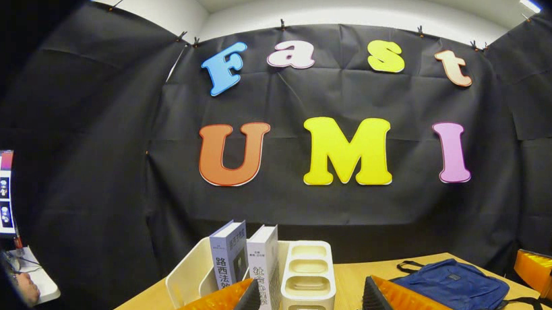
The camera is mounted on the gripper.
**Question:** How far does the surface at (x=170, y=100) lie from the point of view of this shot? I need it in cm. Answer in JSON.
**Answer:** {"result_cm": 92.4}

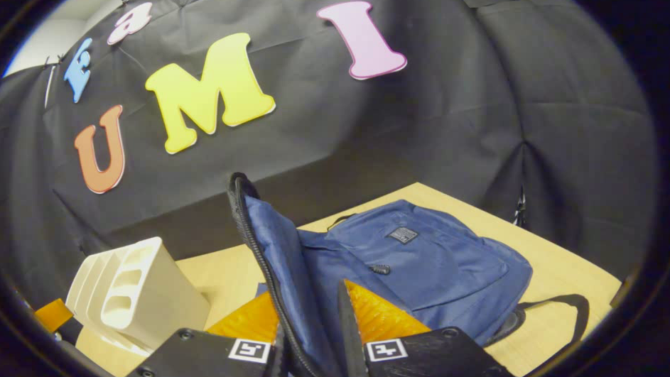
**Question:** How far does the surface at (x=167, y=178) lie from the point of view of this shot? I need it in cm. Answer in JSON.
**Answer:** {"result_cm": 53.1}

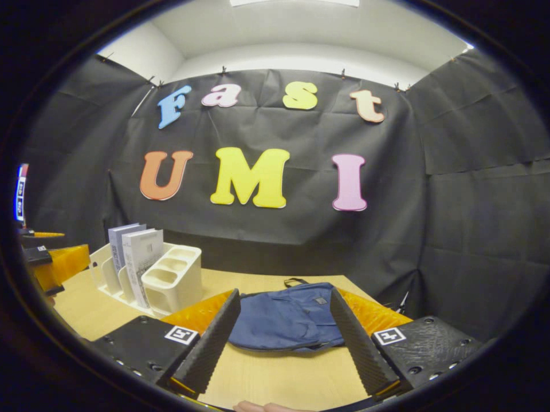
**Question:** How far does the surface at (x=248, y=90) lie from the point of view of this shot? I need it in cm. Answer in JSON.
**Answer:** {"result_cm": 86.0}

